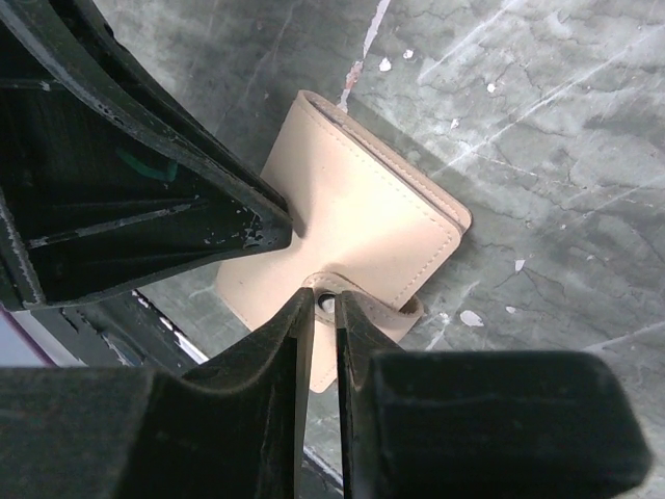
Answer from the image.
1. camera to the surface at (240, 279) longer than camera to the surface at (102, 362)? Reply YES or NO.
NO
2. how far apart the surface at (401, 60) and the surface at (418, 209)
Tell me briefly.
About 5.0 centimeters, straight-line.
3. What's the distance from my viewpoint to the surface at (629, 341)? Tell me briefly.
Around 13.1 centimeters.
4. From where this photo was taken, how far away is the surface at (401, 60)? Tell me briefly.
Close to 13.4 centimeters.
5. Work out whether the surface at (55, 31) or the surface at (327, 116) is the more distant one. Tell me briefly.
the surface at (327, 116)
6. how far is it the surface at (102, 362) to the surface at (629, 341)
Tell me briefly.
Roughly 34.1 centimeters in a straight line.
